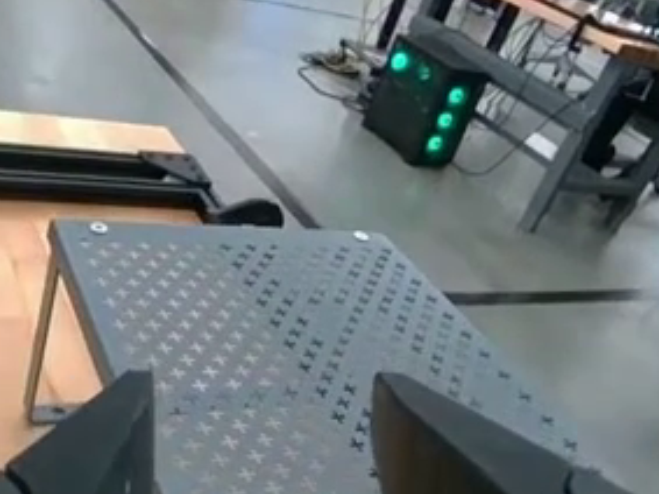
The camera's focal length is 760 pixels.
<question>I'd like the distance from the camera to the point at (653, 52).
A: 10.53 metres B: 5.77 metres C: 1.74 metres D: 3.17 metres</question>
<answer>D</answer>
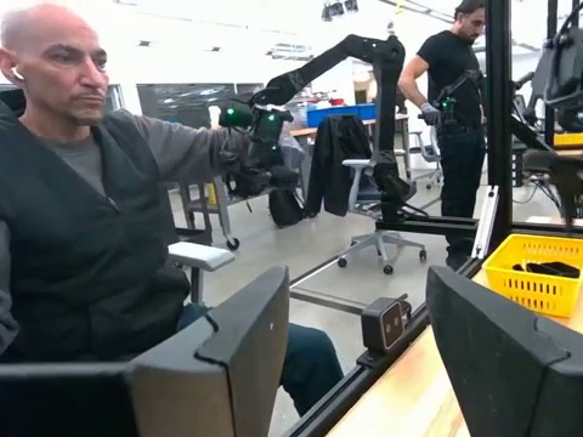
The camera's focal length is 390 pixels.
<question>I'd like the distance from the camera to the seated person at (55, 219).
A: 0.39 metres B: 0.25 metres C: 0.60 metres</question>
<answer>C</answer>
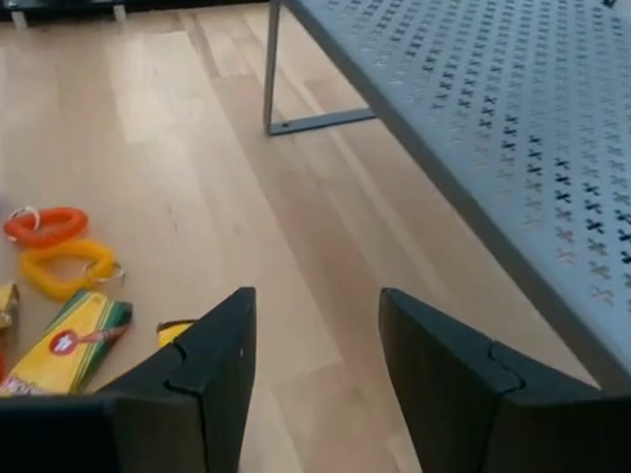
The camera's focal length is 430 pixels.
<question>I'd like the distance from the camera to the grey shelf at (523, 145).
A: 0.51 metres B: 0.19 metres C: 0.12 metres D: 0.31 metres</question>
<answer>B</answer>
